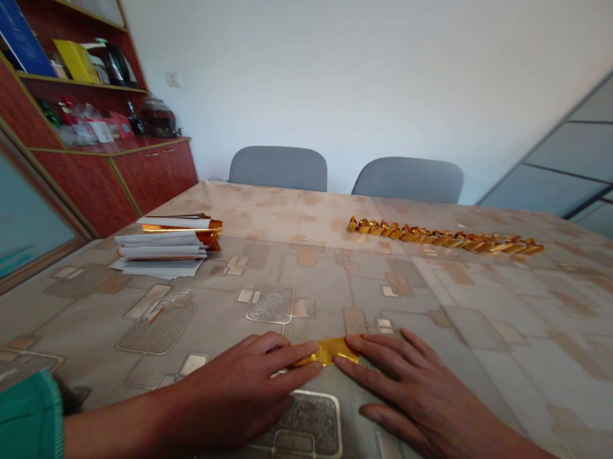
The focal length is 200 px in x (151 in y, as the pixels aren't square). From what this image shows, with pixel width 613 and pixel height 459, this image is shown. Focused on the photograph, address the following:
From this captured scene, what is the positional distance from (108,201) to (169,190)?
0.382m

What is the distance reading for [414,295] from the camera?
372 mm

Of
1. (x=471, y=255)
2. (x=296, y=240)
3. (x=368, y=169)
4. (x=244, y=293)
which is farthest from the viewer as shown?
(x=368, y=169)

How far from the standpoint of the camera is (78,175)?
3.081 ft

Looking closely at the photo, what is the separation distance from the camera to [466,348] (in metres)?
0.297

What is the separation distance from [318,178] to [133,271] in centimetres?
74.4

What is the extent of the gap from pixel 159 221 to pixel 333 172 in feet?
4.963

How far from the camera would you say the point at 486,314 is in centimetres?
35.5

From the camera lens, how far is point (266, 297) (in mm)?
318

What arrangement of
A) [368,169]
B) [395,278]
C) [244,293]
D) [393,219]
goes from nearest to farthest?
[244,293], [395,278], [393,219], [368,169]

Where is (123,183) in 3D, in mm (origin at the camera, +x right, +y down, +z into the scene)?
(-984, -327, 975)

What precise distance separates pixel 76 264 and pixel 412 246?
688 millimetres

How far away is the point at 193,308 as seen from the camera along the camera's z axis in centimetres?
28.2

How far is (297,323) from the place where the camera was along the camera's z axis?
0.950ft

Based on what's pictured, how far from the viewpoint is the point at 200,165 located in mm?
1674

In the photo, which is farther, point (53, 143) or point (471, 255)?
point (53, 143)

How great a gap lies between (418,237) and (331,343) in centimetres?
38.1

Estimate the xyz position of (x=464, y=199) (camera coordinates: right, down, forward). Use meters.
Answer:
(1.239, -0.326, 1.733)

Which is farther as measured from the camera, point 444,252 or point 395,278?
point 444,252

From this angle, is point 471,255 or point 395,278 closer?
point 395,278

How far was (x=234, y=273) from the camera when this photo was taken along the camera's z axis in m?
0.351

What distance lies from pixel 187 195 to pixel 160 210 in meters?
0.125

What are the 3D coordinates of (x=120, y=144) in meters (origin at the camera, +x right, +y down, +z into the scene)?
(-1.206, -0.736, 1.169)
